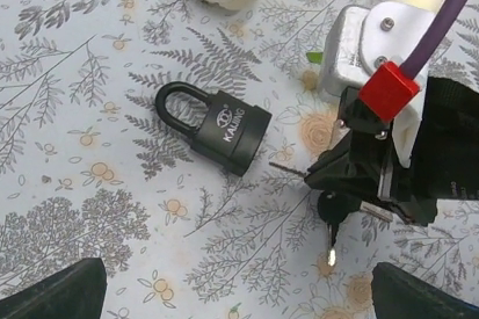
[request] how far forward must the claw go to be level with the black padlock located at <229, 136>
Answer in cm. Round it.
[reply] Roughly 19 centimeters.
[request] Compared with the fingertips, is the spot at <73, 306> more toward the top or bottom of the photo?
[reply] Bottom.
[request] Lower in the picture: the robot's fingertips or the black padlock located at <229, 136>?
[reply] The robot's fingertips.
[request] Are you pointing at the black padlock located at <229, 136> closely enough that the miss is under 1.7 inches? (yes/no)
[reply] No.
